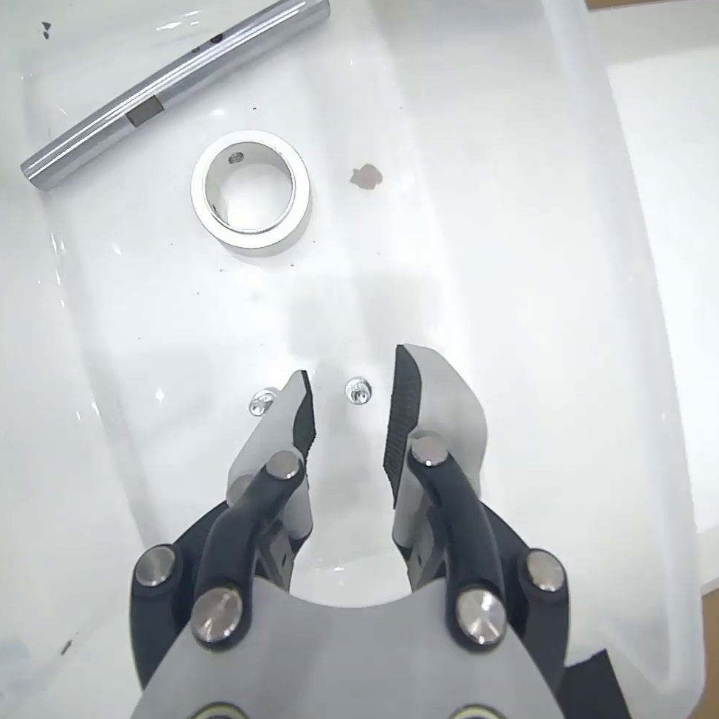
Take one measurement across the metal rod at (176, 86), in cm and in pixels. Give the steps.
Real size ≈ 1.5 cm
Edges: (164, 67), (184, 99)
Size in the image = √((184 - 164)² + (99 - 67)²) = 38 px
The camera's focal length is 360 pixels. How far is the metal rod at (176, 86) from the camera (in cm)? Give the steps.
Depth = focal length · real size / size in the image = 360 · 1.5 / 38 = 14.2 cm
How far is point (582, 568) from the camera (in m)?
0.180
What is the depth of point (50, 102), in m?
0.157
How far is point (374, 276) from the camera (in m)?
0.167
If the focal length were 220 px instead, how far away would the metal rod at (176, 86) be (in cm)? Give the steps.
Depth = focal length · real size / size in the image = 220 · 1.5 / 38 = 8.7 cm
